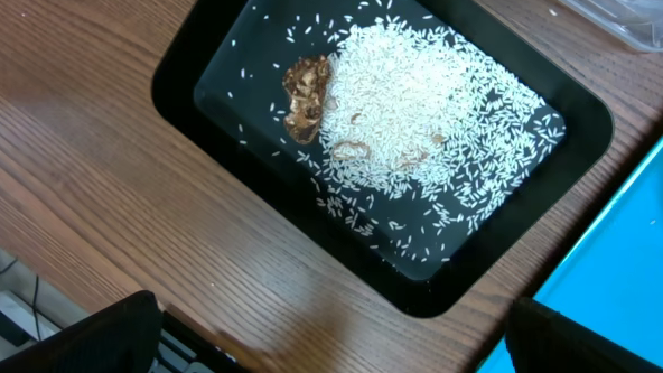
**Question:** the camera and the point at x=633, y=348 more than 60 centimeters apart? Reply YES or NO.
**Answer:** NO

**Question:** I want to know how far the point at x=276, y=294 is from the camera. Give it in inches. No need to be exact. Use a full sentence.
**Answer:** Relative to the camera, the point at x=276, y=294 sits at a depth of 13 inches.

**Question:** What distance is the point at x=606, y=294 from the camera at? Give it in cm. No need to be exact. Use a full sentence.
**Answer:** The range from the camera to the point at x=606, y=294 is 27 centimeters.

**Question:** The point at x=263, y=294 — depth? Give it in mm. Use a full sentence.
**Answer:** From the viewpoint of this photo, the point at x=263, y=294 is 322 millimeters away.

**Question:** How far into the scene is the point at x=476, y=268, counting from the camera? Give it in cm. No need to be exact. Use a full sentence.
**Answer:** From the viewpoint of this photo, the point at x=476, y=268 is 25 centimeters away.

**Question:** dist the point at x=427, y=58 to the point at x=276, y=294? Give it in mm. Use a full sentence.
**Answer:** The direct distance between the point at x=427, y=58 and the point at x=276, y=294 works out to 228 millimeters.

